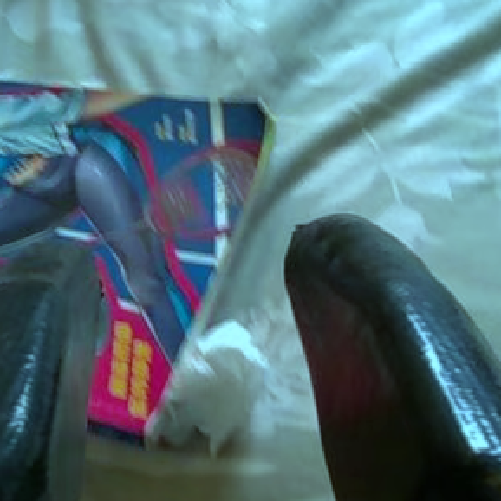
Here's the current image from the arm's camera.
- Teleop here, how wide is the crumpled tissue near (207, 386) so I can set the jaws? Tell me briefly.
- Close to 3.1 centimeters.
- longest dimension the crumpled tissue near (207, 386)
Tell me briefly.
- Roughly 4.5 centimeters.
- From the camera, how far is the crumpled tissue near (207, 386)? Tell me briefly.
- Looks like 22.6 centimeters.
